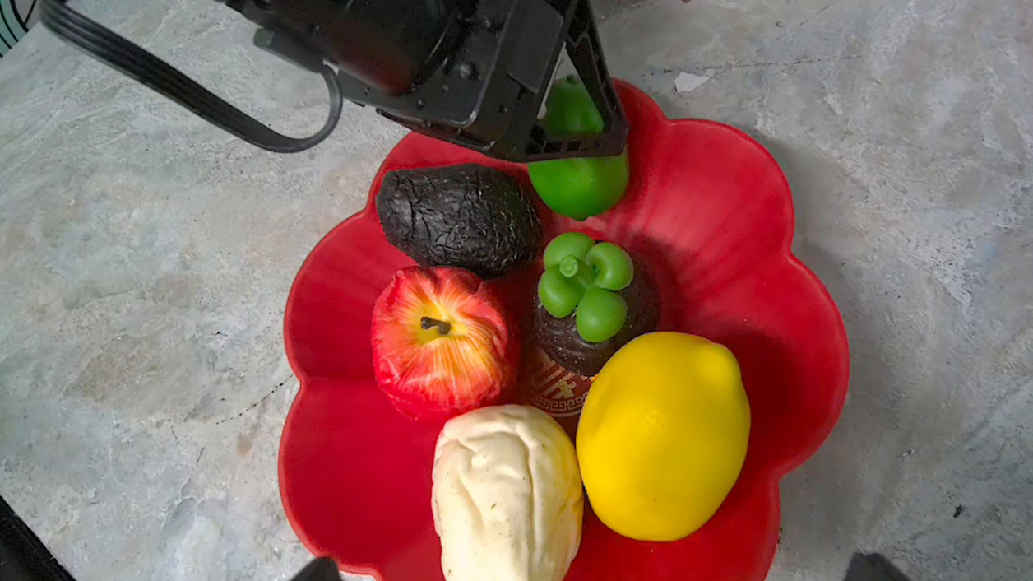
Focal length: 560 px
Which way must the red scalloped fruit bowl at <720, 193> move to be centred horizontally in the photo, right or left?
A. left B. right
A. left

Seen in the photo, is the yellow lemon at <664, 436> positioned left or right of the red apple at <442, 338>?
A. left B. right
B. right

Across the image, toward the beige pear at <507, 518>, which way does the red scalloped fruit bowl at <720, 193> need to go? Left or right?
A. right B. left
B. left

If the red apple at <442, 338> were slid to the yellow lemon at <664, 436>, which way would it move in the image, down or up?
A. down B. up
A. down

